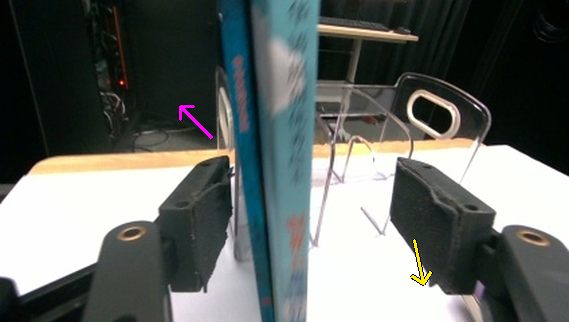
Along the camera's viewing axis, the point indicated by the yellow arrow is 0.3 m out.
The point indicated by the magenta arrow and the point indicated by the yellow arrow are 1.7 m apart.
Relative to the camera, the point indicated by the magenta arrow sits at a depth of 1.7 m.
